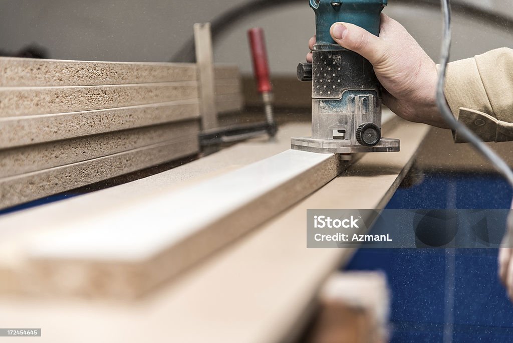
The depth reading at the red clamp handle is 1.4m.
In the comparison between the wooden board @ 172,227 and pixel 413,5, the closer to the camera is the wooden board @ 172,227.
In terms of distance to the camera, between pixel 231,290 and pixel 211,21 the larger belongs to pixel 211,21.
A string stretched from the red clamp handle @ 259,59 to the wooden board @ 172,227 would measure 0.8m.
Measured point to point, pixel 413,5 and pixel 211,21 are 0.4m apart.
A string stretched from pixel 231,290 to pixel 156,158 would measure 0.5m.
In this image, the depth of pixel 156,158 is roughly 1.1m.
